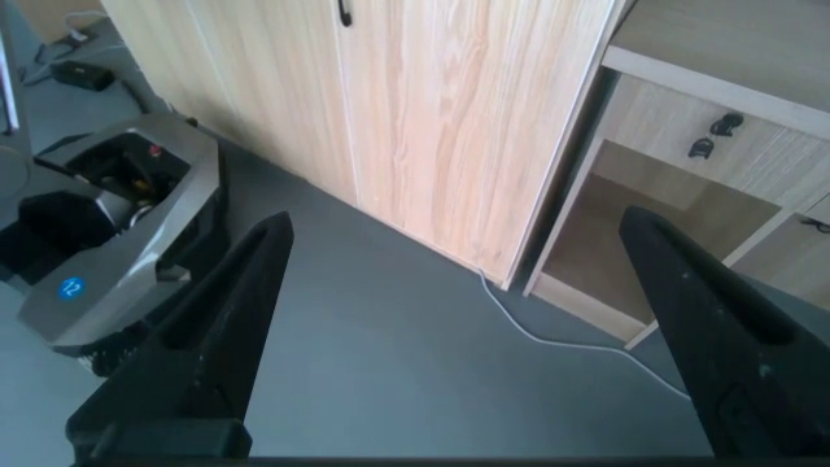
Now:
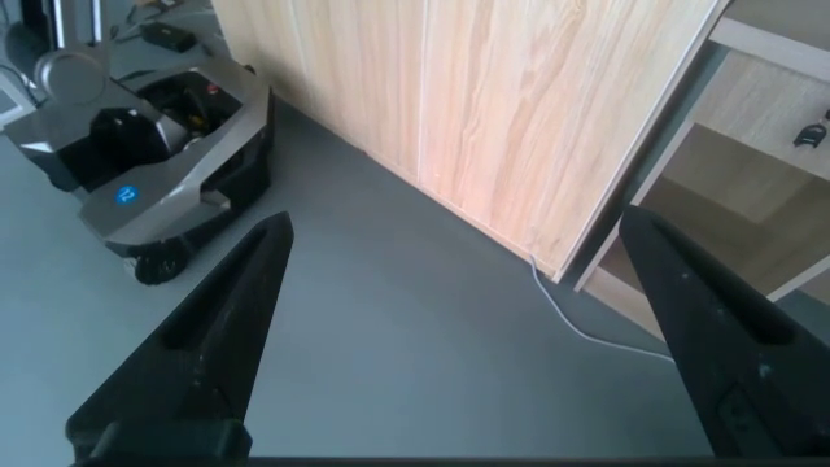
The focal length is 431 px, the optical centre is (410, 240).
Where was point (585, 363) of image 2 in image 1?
[539, 366]
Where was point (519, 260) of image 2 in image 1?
[468, 272]
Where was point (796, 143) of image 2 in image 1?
[691, 155]
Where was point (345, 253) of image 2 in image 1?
[294, 285]
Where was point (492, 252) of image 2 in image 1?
[441, 266]
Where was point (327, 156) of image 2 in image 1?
[267, 185]
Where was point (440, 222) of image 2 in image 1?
[387, 241]
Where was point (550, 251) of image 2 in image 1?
[494, 262]
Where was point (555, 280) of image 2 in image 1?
[504, 289]
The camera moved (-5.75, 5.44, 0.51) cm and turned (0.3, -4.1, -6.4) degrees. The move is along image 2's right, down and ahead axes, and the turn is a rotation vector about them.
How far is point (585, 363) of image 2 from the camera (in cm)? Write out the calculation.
In image 1: (539, 366)
Lens distortion: small
Corrected for the turn = (539, 366) rotated by (-0.3, 4.1, 6.4) degrees = (558, 387)
Parallax in x = 558 - 585 = -27 px
Pixels from centre = 558 - 410 = 148 px
Depth = (focal length * move right - pixels from centre * move ahead) / parallax = (431 * (-5.75) - 148 * 0.51) / (-27) = (-2478.25 - 75.48) / (-27) = -2553.73 / (-27) = 94.6 cm
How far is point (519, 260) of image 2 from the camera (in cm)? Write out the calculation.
In image 1: (468, 272)
Lens distortion: small
Corrected for the turn = (468, 272) rotated by (-0.3, 4.1, 6.4) degrees = (496, 283)
Parallax in x = 496 - 519 = -23 px
Pixels from centre = 496 - 410 = 86 px
Depth = (focal length * move right - pixels from centre * move ahead) / parallax = (431 * (-5.75) - 86 * 0.51) / (-23) = (-2478.25 - 43.86) / (-23) = -2522.11 / (-23) = 109.7 cm
